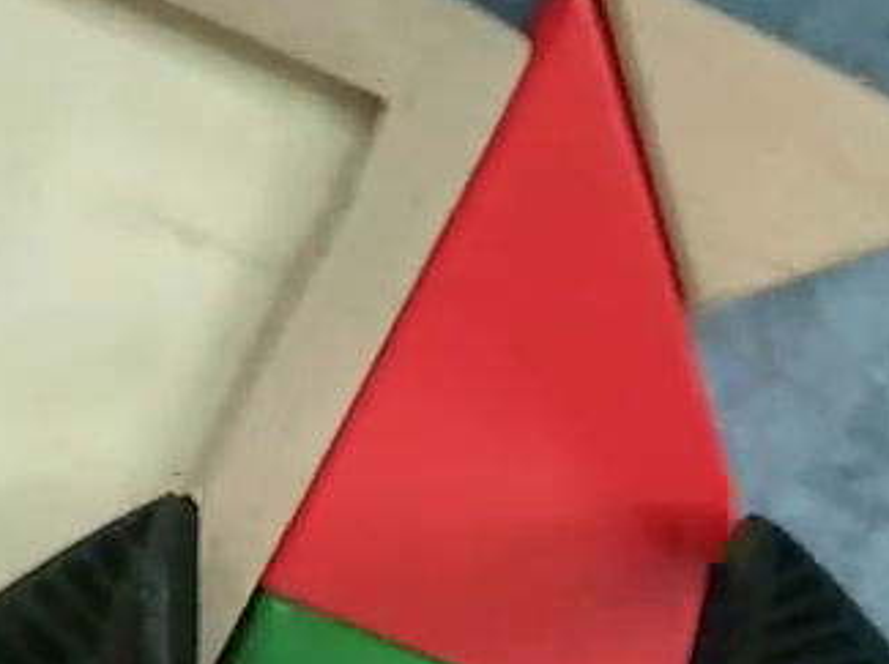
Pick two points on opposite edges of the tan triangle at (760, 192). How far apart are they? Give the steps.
True size: about 2.6 cm
Opposite edges: (706, 303), (824, 63)
Apparent size = sqrt((824 - 706)^2 + (303 - 63)^2) = 267 px
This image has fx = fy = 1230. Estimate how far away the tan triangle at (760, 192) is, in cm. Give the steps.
Distance = focal length * true size / apparent size = 1230 * 2.6 / 267 = 12.0 cm
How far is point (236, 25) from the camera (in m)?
0.111
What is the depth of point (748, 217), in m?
0.118
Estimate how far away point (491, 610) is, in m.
0.132
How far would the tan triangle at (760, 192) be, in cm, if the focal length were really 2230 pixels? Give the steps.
Distance = focal length * true size / apparent size = 2230 * 2.6 / 267 = 21.7 cm
